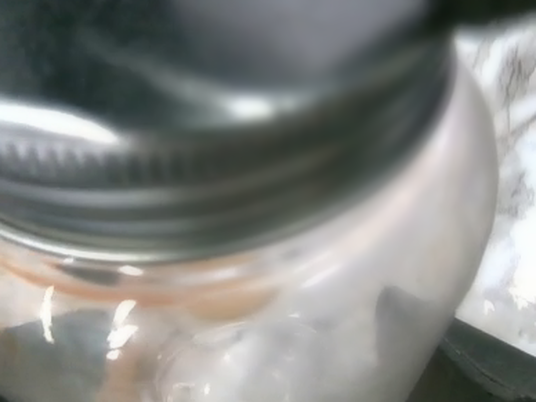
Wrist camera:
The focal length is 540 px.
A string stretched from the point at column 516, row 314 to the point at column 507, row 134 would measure 8.3 centimetres.
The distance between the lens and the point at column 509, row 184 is 24.8 centimetres.
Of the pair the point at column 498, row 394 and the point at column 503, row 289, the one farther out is the point at column 503, row 289.
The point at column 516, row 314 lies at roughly 23.5 centimetres from the camera.
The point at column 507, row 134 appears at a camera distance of 25.5 centimetres.
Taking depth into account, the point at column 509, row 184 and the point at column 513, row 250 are 3.1 centimetres apart.
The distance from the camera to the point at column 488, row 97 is 26.1 centimetres.
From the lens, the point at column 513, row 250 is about 24.2 centimetres away.
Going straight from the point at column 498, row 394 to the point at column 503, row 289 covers 18.3 centimetres.
